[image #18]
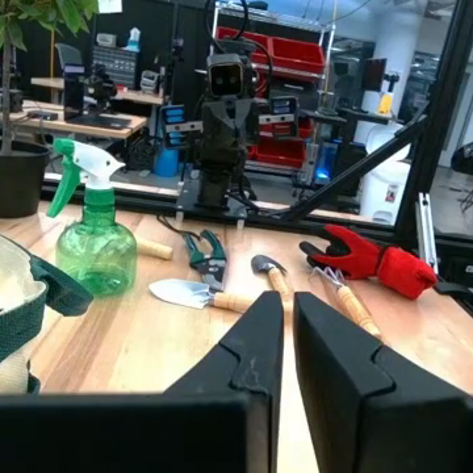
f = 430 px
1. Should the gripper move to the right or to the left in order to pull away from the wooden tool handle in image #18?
left
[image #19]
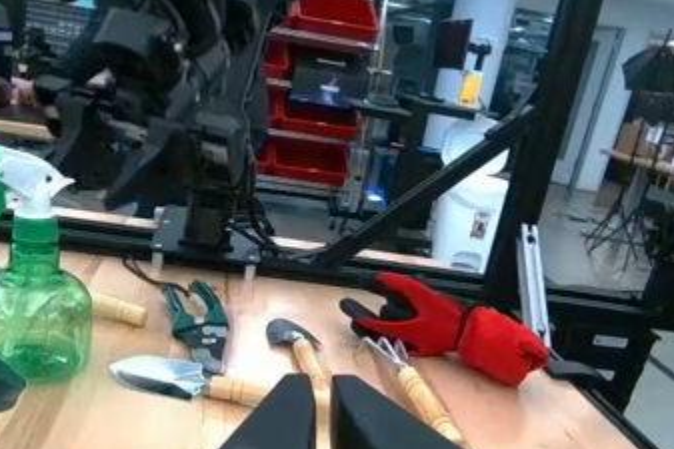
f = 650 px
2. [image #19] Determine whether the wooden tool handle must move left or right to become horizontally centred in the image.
right
